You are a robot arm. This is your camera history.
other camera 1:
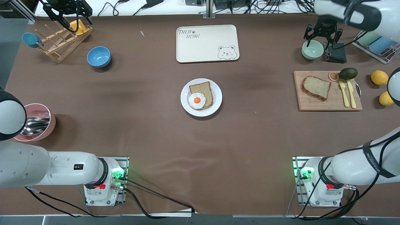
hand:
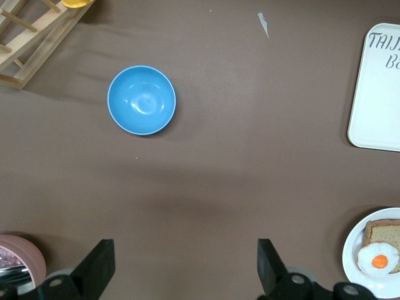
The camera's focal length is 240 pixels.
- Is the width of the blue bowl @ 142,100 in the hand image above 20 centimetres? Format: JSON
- {"answer": false}
